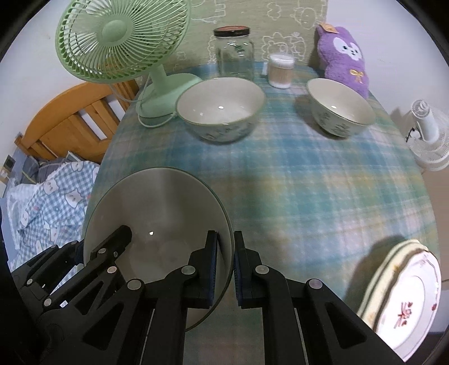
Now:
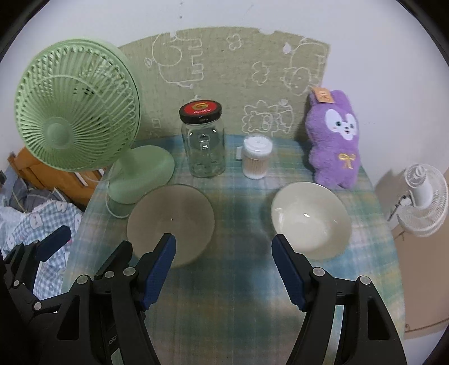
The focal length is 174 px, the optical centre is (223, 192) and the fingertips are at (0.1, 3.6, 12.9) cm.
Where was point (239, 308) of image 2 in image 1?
[297, 181]
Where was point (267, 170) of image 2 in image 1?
[291, 83]
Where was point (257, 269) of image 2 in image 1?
[304, 147]
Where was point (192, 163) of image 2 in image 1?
[226, 74]
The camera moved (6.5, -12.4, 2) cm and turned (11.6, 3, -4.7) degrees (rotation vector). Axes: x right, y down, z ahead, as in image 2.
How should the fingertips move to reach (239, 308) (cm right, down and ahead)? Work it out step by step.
Match in image 1: (297, 181)
Lens distortion: too large to triangulate
Estimated depth ≈ 20.0 cm
Right of the camera ≈ 2.2 cm
Down from the camera ≈ 16.1 cm
Offset = (right, down, depth) - fingertips = (2.2, 16.1, 20.0) - (0.1, 3.6, 12.9) = (2.1, 12.5, 7.1) cm
Between the fingers? no
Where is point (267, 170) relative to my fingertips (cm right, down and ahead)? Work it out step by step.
Match in image 1: (291, 83)
Lens distortion: too large to triangulate
Estimated depth ≈ 34.0 cm
Right of the camera ≈ 8.9 cm
Down from the camera ≈ -4.3 cm
Offset = (right, down, depth) - fingertips = (8.9, -4.3, 34.0) - (0.1, 3.6, 12.9) = (8.8, -7.9, 21.1) cm
Between the fingers? no
